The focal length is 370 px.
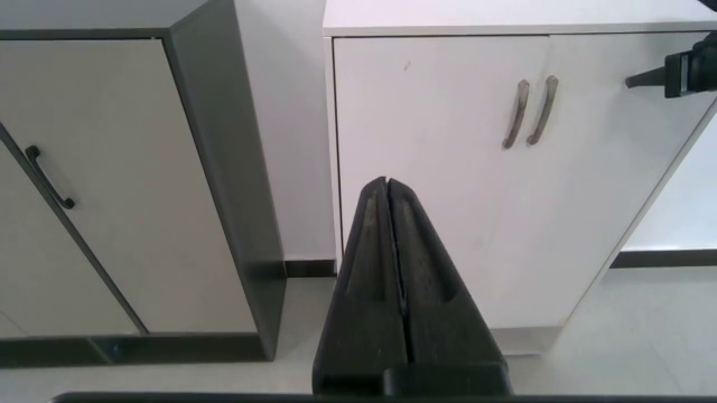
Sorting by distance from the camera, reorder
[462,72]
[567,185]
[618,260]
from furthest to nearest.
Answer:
[618,260] → [567,185] → [462,72]

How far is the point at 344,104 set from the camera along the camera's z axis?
439 millimetres

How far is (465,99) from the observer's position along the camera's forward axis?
437 mm

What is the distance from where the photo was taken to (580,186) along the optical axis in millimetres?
526

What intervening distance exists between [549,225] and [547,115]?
0.674ft

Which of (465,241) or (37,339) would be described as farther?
(37,339)

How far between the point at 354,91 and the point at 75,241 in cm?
50.7

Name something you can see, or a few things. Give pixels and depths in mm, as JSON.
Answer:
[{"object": "cabinet", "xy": [448, 167], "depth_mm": 500}]

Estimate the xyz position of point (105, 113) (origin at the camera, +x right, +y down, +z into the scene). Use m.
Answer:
(-0.298, -0.112, 0.443)

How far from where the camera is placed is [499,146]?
480mm

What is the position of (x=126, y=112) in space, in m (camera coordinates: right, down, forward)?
(-0.272, -0.113, 0.441)

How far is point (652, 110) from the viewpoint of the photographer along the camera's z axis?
450 mm

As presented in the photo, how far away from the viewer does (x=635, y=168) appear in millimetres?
507

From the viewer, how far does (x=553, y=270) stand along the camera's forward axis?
2.128 ft

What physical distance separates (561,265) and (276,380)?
64.6 cm

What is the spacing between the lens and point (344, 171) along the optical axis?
0.504m

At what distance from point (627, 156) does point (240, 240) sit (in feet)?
1.922

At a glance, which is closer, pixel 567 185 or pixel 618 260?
pixel 567 185
